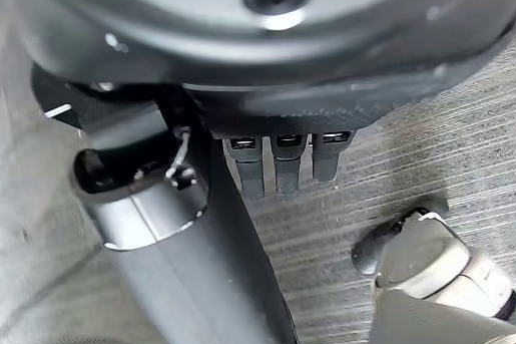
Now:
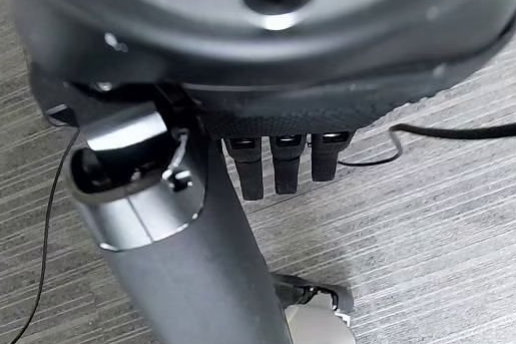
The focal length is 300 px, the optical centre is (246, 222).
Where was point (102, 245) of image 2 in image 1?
on the gripper
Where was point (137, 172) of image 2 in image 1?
on the gripper
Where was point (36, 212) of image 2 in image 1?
hidden
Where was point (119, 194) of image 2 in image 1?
on the gripper
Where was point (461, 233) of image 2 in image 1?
out of view
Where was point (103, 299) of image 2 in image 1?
hidden
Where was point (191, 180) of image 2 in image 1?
on the gripper
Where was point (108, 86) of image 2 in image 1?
on the gripper
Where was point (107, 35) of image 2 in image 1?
on the gripper
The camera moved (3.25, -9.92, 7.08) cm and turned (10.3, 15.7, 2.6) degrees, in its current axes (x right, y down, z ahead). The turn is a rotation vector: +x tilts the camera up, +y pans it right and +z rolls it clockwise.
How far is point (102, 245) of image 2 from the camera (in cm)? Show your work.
Same point in image 1: it moves with the camera, so can't triangulate
Estimated depth ≈ 6.7 cm
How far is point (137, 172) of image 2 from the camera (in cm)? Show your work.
Same point in image 1: it moves with the camera, so can't triangulate
Estimated depth ≈ 6.3 cm
